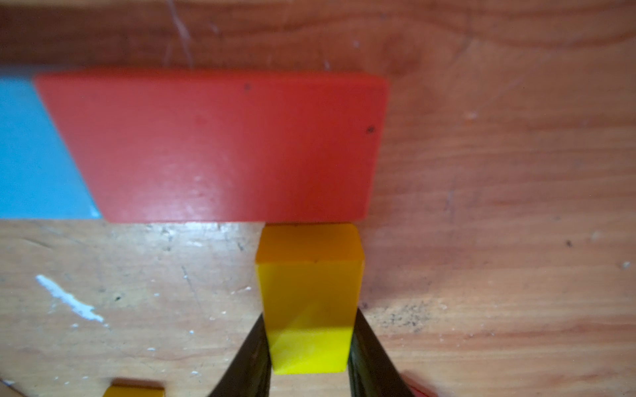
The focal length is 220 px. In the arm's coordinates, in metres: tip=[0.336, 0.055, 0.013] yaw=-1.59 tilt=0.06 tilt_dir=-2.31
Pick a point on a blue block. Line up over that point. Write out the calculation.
Blue block: pixel (56, 191)
Spot straight below the gripper: (313, 321)
Gap right in the image ~ -0.056 m
Gap up in the image ~ 0.067 m
Image right, in the arm's axes = (cos(yaw), sin(yaw)) = (cos(-1.59), sin(-1.59)) = (-0.019, -1.000)
Image up, in the arm's axes = (-sin(yaw), cos(yaw)) = (1.000, -0.019)
Move = gap right * image right + gap up * image up = -0.056 * (-0.019, -1.000) + 0.067 * (1.000, -0.019) = (0.068, 0.055) m
Target = tip + move = (0.336, 0.055) + (0.068, 0.055) = (0.404, 0.110) m
Length of the move = sqrt(0.068**2 + 0.055**2) = 0.087 m
Already lined up (within 0.02 m)? 0.087 >= 0.02, so no
